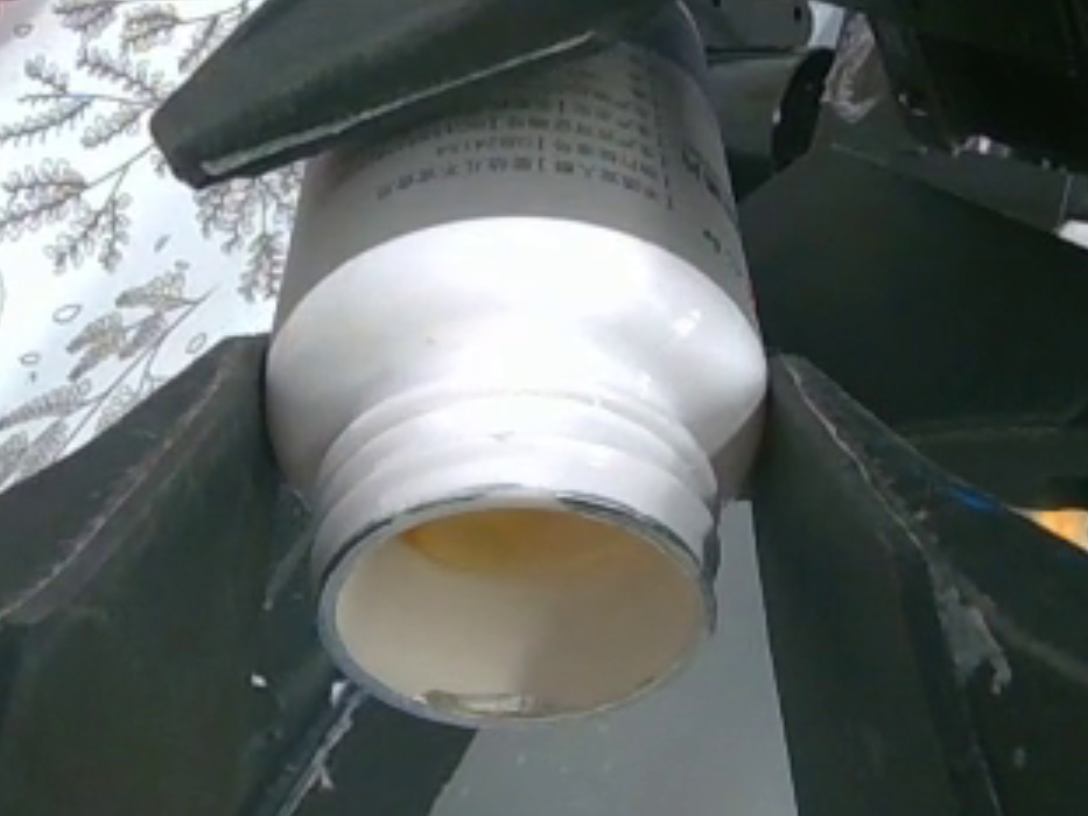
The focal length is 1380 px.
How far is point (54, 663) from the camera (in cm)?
7.7
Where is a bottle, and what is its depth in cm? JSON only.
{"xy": [512, 351], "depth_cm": 11.9}
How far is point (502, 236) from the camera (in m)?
0.123
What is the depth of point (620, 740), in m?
0.488
